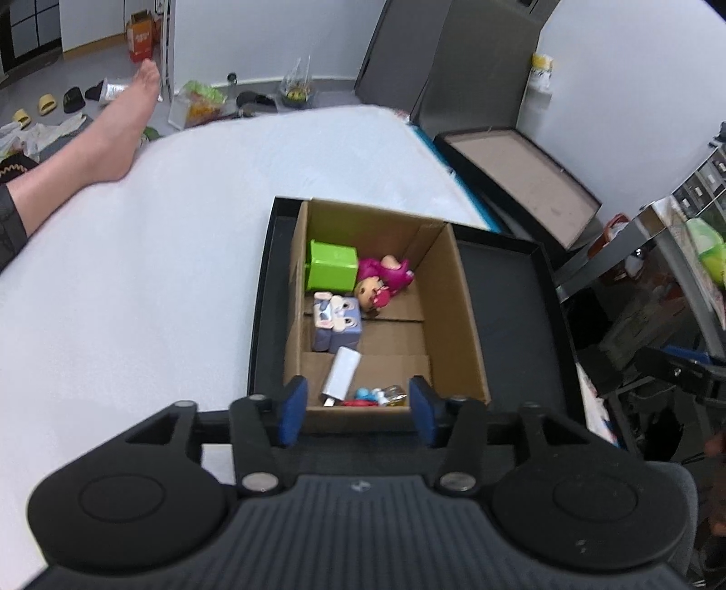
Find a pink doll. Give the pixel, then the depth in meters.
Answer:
(386, 278), 0.384 meters

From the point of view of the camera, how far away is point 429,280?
38.6 cm

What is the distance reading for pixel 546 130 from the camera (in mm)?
839

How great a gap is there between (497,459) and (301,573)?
383mm

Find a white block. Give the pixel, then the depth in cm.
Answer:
[343,374], 30.2 cm

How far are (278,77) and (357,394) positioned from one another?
1549mm

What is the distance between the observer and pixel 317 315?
1.071ft

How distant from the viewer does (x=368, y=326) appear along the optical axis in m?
0.382

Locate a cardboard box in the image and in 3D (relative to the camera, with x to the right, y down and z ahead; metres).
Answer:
[456, 317], at (0.097, 0.014, 0.328)

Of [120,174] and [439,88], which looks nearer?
[120,174]

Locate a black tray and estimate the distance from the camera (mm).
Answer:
(507, 317), 452 mm

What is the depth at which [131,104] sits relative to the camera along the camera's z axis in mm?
364

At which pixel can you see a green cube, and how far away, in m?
(331, 271), 0.346 m

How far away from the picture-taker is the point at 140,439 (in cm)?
7.2

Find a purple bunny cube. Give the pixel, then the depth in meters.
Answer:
(338, 320), 0.326 meters

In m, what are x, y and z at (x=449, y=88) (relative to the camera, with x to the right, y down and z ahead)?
(0.224, -0.531, 0.693)

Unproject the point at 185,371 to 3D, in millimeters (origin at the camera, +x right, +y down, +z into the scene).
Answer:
(-177, 69, 310)

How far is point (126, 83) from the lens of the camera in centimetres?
102.6

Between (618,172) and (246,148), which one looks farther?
(618,172)

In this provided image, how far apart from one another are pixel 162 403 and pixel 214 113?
4.189ft

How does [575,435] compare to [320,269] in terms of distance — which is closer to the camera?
[575,435]

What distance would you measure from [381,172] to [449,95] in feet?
1.322

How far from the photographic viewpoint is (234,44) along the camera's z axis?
1.049 meters
